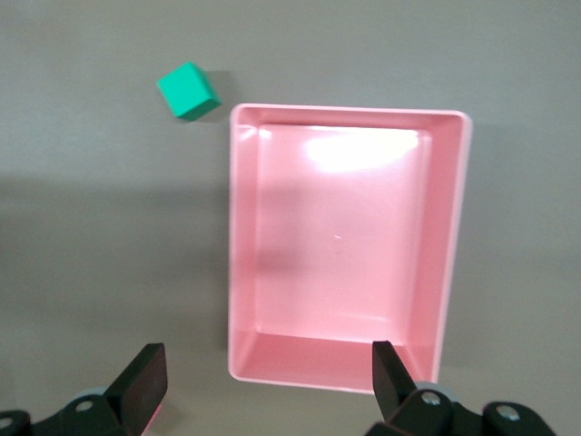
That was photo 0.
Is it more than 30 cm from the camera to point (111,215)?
Yes.
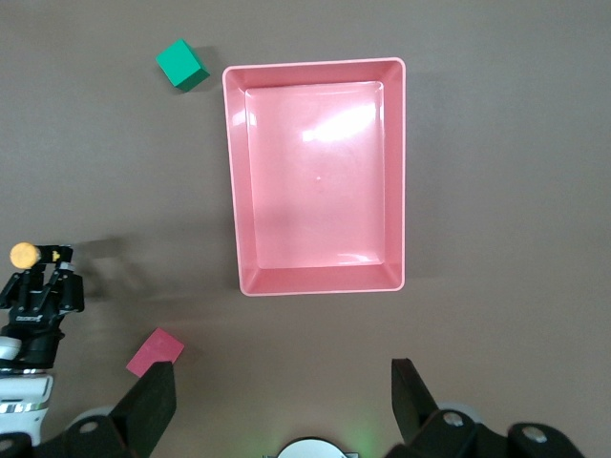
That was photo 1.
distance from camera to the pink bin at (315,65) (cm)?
Estimated at 49.3 cm.
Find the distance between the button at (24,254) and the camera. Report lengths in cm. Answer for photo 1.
Approximately 49.3 cm.
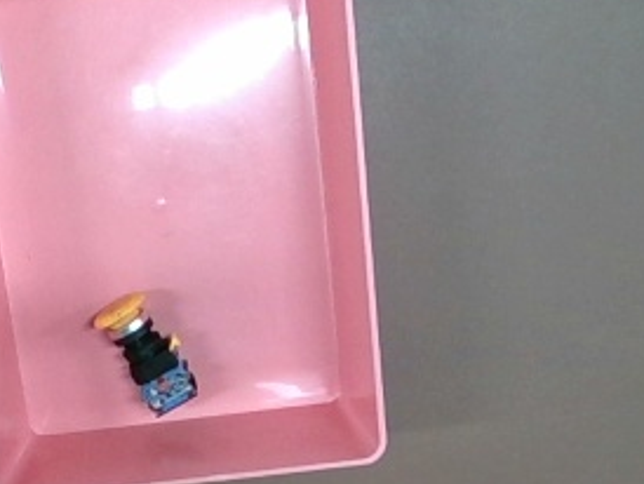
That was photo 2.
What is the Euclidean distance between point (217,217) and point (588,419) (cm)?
About 29.8 cm.
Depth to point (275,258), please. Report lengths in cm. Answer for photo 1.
It's roughly 64.1 cm from the lens.
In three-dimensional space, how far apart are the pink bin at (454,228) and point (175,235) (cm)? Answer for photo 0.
Best guess: 36.6 cm.
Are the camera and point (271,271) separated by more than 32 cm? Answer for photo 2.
Yes.
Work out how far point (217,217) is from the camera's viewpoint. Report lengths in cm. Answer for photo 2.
Its depth is about 61.0 cm.
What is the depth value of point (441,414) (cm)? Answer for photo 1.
10.8 cm, roughly.
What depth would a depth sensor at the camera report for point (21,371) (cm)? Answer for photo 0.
Roughly 57.4 cm.
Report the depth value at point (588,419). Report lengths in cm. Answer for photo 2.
Roughly 66.2 cm from the viewpoint.
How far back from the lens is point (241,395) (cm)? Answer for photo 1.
Around 69.8 cm.
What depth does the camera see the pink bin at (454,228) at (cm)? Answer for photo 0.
37.0 cm.
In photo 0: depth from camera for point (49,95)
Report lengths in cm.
The depth is 48.9 cm.
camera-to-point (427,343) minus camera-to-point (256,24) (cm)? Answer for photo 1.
Point (427,343) is 10.0 cm farther back.
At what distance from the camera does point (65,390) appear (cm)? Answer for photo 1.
The camera is 70.8 cm from point (65,390).
